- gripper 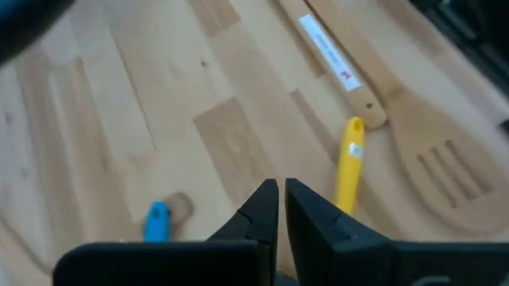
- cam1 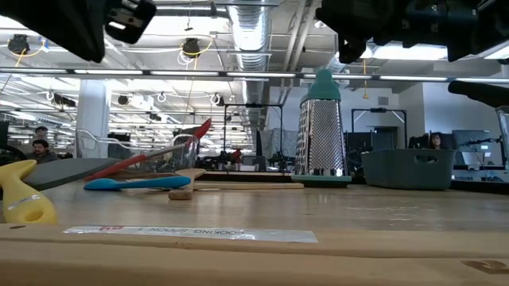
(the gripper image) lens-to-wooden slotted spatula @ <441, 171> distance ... 19.8 cm
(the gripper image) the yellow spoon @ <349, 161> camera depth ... 20.5 cm
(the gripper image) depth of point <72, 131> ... 28.0 cm
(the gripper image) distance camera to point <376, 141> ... 21.9 cm
